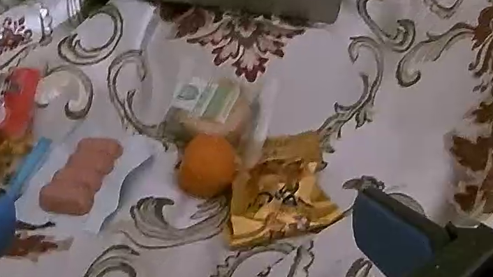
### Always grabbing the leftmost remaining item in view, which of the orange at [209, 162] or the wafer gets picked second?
the orange

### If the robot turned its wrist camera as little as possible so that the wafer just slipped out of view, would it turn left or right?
right

